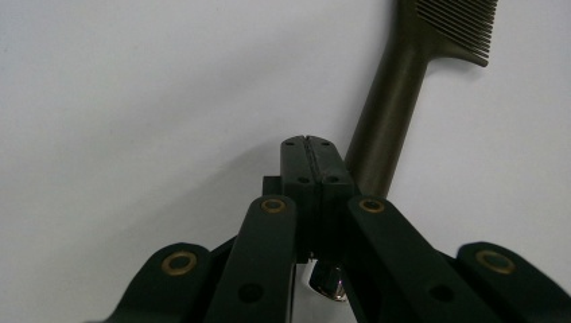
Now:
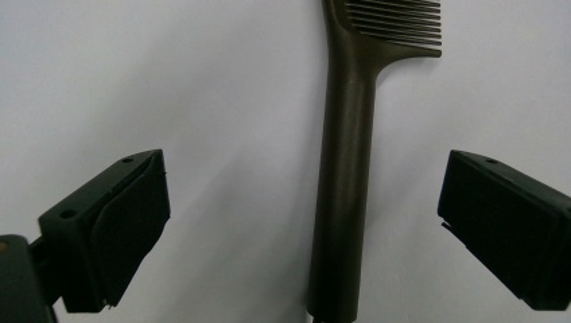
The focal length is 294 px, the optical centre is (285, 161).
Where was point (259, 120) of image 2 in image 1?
[308, 69]
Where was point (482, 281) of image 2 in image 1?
hidden
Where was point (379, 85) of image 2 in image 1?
[427, 75]
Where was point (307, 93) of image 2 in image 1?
[360, 61]
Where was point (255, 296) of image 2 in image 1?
hidden
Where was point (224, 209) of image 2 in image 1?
[247, 139]
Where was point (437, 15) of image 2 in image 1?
[490, 30]
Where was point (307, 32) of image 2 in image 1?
[373, 12]
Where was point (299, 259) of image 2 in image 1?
hidden
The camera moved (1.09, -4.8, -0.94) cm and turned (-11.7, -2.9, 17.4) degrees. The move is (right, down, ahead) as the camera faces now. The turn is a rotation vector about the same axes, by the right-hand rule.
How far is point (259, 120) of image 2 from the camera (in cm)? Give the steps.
Match in image 1: (308, 69)
Lens distortion: small
With the camera's turn undone = (308, 69) rotated by (11.7, 2.9, -17.4) degrees = (285, -7)
Parallax in y = -7 - 120 = -127 px
Pixels from centre = -7 - 161 = -168 px
Depth = (focal length * move down - pixels from centre * move ahead) / parallax = (294 * (-4.8) - (-168) * (-0.94)) / (-127) = (-1411.2 - 157.92) / (-127) = -1569.12 / (-127) = 12.4 cm
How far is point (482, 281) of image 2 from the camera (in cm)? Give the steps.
Match in image 1: hidden, so can't triangulate
Depth ≈ 12.5 cm
